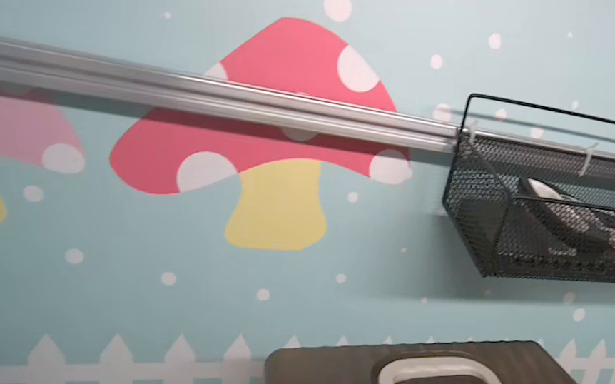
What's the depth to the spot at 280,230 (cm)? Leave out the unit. 57.5
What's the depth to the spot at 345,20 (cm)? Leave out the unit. 52.6
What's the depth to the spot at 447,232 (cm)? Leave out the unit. 59.0
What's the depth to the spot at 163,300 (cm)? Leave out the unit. 58.4
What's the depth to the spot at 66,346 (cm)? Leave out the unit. 58.8
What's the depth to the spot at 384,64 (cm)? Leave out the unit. 53.9
